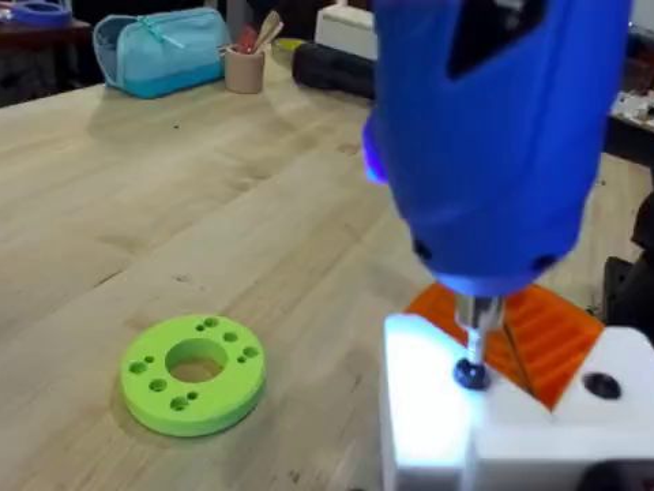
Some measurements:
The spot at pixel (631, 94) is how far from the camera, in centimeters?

137.5cm

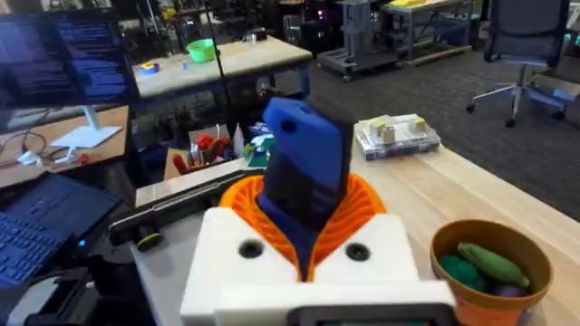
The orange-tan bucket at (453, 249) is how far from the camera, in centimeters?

50.0cm

